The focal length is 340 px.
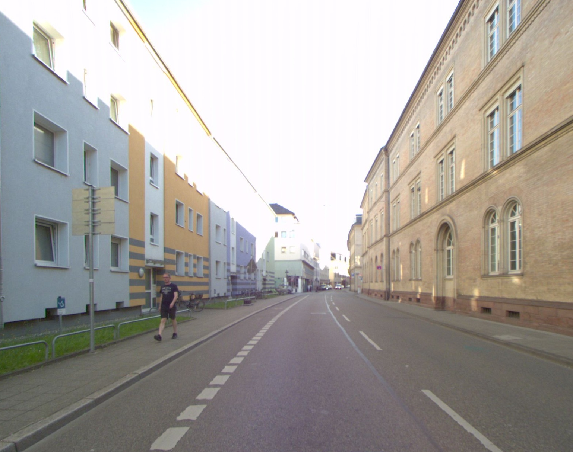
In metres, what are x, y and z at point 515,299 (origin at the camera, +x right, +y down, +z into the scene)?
(7.99, 2.55, 11.31)

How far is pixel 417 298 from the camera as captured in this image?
2210 cm

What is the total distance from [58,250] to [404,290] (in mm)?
22495

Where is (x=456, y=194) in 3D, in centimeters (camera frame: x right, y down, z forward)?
(823, -144, 1663)

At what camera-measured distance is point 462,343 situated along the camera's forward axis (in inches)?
357

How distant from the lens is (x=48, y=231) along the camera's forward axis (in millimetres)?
10376

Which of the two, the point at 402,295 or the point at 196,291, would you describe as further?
the point at 402,295

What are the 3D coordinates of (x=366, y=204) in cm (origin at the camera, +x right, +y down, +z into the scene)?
(1130, -270, 4829)

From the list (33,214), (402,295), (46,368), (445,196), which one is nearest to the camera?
(46,368)

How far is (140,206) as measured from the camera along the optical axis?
49.1 feet

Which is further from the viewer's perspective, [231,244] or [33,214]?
[231,244]

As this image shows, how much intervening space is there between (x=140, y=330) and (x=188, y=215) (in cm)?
1127

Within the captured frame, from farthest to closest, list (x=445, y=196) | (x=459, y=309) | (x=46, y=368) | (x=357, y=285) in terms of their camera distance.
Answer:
(x=357, y=285) > (x=445, y=196) > (x=459, y=309) > (x=46, y=368)

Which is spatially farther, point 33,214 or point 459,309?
point 459,309

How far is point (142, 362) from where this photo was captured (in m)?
6.76

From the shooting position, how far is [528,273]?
10741 mm

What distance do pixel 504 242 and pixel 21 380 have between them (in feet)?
47.3

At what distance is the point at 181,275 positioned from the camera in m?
19.4

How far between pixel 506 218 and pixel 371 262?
1060 inches

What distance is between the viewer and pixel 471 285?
48.1 ft

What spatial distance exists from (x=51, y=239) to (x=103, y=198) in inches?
178

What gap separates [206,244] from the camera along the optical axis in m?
23.6

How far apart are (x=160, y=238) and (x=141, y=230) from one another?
6.20ft
